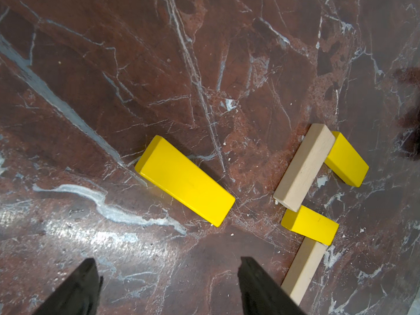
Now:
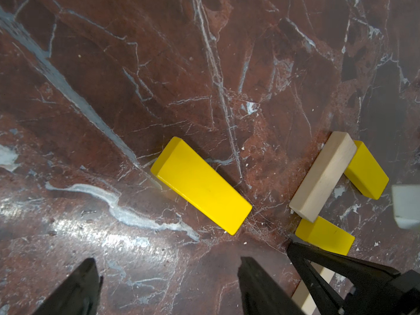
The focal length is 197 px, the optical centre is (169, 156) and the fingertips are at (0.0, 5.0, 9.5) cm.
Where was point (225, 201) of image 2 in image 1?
[209, 196]
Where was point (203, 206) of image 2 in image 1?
[189, 201]
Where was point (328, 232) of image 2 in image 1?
[312, 220]
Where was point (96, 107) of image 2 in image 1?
[78, 110]
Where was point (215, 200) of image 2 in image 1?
[200, 195]
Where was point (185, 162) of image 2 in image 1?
[167, 160]
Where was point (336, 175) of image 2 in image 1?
[316, 166]
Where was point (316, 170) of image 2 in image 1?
[297, 161]
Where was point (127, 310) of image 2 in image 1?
[120, 304]
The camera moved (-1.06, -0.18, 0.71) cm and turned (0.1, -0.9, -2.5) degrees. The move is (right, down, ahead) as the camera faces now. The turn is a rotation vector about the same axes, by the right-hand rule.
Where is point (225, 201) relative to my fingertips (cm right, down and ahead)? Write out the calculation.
In image 1: (209, 196)
Lens distortion: small
Without the rotation = (209, 196) rotated by (-0.1, 0.9, 2.5) degrees = (210, 198)
Shift in x = 210 − 225 = -15 px
Pixels from centre = 210 − 169 = 41 px
Depth = (focal length × move right − pixels from centre × move ahead) / shift = (197 × (-1.06) − 41 × 0.71) / (-15) = (-208.82 − 29.11) / (-15) = -237.93 / (-15) = 15.9 cm
Right of the camera ≈ 4.5 cm
Down from the camera ≈ 3.4 cm
Offset = (right, down, depth) − fingertips = (4.5, 3.4, 15.9) − (0.0, 5.0, 9.5) = (4.5, -1.6, 6.4) cm
Would the fingertips close on that exact spot? no
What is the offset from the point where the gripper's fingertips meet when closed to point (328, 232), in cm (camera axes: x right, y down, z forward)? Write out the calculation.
In image 1: (312, 220)
Lens distortion: small
Without the rotation = (312, 220) rotated by (-0.1, 0.9, 2.5) degrees = (314, 227)
Shift in x = 314 − 328 = -14 px
Pixels from centre = 314 − 169 = 145 px
Depth = (focal length × move right − pixels from centre × move ahead) / shift = (197 × (-1.06) − 145 × 0.71) / (-14) = (-208.82 − 102.95) / (-14) = -311.77 / (-14) = 22.3 cm
Right of the camera ≈ 18.1 cm
Down from the camera ≈ 8.1 cm
Offset = (right, down, depth) − fingertips = (18.1, 8.1, 22.3) − (0.0, 5.0, 9.5) = (18.1, 3.1, 12.8) cm
Would the fingertips close on that exact spot? no
